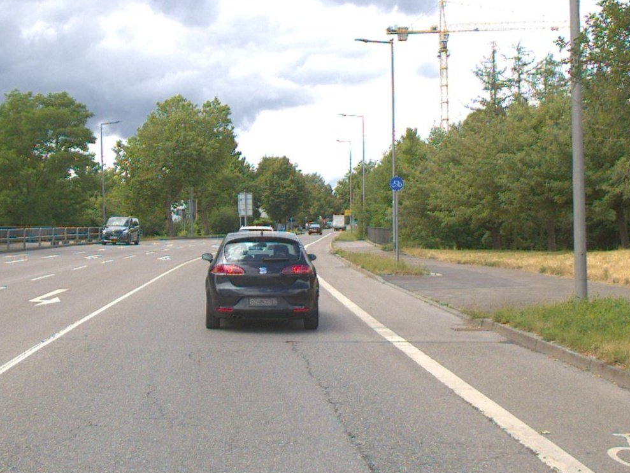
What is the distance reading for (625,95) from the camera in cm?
892

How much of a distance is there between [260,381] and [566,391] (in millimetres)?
2957

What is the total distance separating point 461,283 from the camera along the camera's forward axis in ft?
88.2

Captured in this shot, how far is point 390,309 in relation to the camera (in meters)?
19.9

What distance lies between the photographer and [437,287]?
85.7 ft

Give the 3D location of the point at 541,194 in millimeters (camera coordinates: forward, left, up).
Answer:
(38674, -8339, 1466)

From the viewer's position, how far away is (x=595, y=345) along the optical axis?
39.2 feet

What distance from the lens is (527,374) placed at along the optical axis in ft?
36.8

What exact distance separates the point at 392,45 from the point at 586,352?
135ft

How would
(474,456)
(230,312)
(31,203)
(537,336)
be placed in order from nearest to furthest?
(474,456), (537,336), (230,312), (31,203)

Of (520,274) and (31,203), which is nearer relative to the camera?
(520,274)

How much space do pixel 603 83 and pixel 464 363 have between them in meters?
3.84

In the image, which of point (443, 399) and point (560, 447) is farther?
point (443, 399)

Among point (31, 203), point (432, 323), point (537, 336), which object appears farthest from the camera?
point (31, 203)

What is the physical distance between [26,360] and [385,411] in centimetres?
486

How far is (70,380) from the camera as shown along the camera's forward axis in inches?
400

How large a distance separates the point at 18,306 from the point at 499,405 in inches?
499

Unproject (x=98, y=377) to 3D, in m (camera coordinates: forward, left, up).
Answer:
(10.41, 2.22, -1.38)

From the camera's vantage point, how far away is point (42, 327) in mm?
15609

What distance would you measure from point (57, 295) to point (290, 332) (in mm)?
9100

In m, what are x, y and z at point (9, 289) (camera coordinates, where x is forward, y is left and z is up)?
(24.86, 7.50, -1.23)

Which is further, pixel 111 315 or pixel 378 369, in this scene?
pixel 111 315

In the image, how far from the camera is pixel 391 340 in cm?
1437
